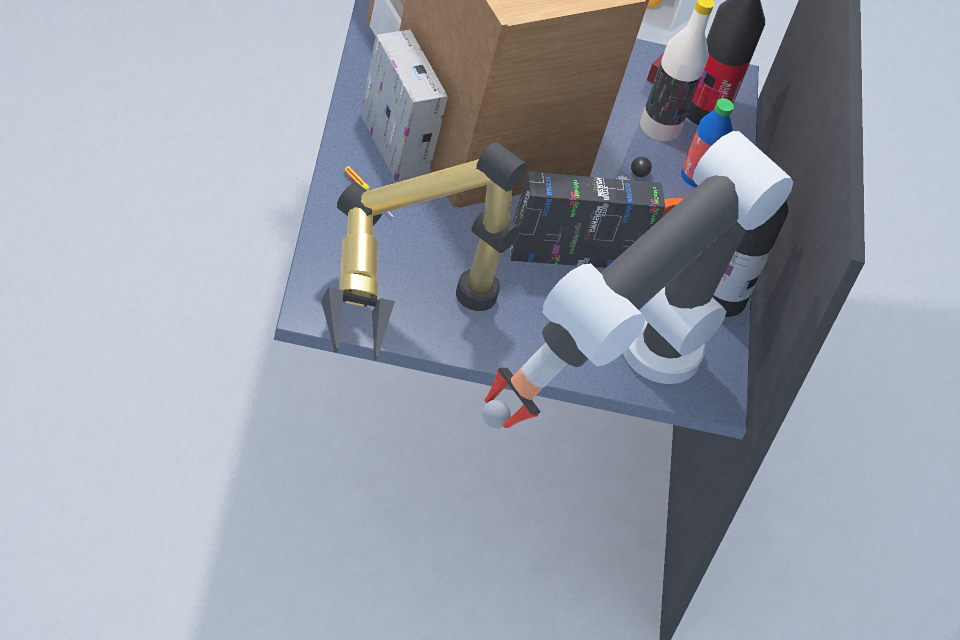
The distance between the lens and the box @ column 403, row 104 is 3.3 metres.
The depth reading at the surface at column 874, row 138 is 4.7 metres.
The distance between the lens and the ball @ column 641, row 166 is 3.5 metres.
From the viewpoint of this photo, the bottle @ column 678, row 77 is 3.5 metres away.
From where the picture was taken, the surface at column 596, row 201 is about 3.2 metres away.
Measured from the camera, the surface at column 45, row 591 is 3.5 metres away.
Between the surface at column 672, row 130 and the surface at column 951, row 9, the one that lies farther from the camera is the surface at column 951, row 9.
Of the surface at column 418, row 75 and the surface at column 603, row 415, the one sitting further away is the surface at column 603, row 415.
